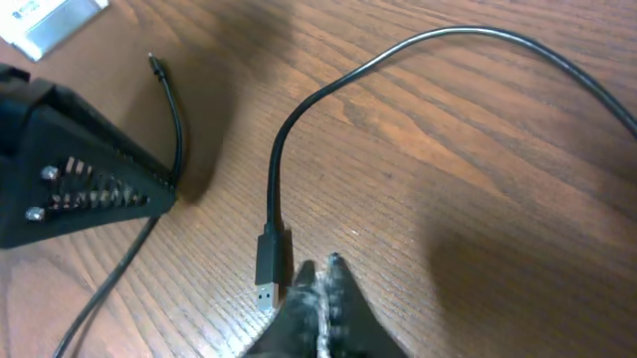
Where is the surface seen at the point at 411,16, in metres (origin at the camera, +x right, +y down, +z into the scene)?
(0.061, -0.103, 0.205)

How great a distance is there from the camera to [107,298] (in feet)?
0.668

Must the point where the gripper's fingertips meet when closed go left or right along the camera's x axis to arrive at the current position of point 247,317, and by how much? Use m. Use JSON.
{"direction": "left", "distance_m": 0.036}

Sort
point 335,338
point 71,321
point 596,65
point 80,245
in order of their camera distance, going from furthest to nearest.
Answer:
point 80,245, point 71,321, point 596,65, point 335,338

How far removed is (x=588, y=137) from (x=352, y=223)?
0.118 m

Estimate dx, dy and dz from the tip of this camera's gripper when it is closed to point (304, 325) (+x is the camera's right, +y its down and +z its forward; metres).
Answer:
(-0.002, -0.006, -0.033)

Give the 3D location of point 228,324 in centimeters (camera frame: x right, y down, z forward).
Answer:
(-4.7, 7.9, 17.3)

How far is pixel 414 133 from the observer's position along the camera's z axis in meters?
0.177

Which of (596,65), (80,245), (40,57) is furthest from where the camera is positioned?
(40,57)

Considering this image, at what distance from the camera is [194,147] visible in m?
0.224

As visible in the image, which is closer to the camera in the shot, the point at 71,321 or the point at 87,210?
the point at 87,210

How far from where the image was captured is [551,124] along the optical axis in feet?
0.513

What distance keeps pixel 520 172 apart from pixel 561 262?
4.3cm

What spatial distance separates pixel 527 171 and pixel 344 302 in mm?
128

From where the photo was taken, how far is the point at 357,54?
0.684ft

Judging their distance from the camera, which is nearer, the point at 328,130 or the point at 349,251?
the point at 349,251

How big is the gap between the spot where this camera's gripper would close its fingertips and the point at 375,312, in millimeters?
70

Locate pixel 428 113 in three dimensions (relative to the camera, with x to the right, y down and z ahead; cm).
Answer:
(6.3, -3.5, 17.9)

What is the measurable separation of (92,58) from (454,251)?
354 mm

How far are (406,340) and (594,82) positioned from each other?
0.153m

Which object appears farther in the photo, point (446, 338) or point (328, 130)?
point (328, 130)

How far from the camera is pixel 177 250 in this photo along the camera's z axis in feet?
0.654

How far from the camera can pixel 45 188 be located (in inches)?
5.66

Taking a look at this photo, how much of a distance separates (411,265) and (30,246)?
0.913ft

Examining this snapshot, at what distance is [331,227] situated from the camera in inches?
6.82

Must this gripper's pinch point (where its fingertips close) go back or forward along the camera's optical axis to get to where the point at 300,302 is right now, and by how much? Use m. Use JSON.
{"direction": "back", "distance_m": 0.024}

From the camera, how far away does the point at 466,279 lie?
0.145 meters
